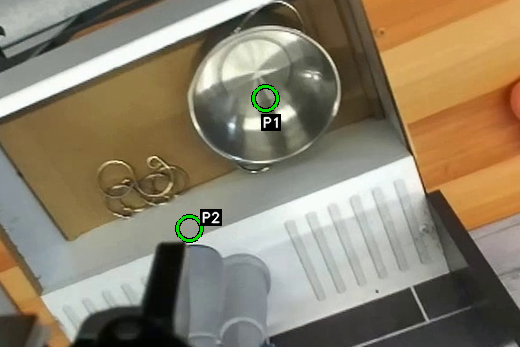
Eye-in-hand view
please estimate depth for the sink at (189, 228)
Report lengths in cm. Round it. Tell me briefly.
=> The depth is 53 cm.
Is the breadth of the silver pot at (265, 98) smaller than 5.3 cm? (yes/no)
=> no
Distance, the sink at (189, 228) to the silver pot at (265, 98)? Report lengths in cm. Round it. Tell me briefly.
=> approx 13 cm
